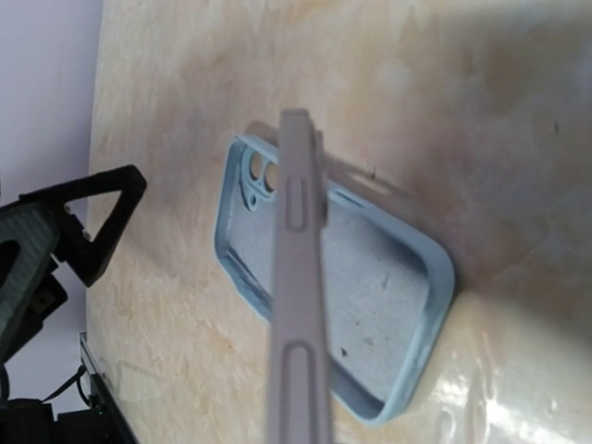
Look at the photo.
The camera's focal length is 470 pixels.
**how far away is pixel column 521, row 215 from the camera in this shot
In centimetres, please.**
13.0cm.

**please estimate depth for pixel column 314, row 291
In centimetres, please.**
6.7cm.

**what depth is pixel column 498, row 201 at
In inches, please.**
5.4in.

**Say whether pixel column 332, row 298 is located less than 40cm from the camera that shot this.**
Yes.

